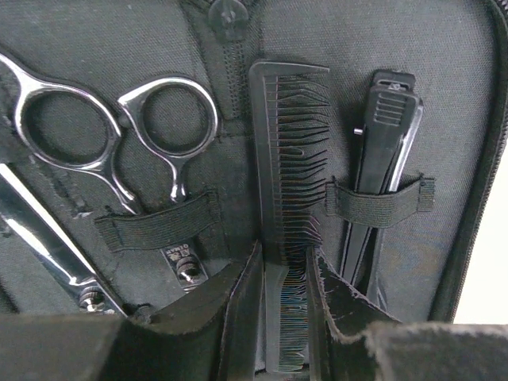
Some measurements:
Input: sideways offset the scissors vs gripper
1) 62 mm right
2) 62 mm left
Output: 2
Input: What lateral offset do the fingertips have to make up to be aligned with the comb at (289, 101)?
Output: 4 mm right
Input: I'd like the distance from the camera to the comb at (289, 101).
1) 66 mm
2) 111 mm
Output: 2
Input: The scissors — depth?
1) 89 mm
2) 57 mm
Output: 1
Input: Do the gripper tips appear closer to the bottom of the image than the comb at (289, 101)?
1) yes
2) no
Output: 1
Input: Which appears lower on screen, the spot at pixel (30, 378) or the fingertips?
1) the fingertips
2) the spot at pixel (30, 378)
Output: 2
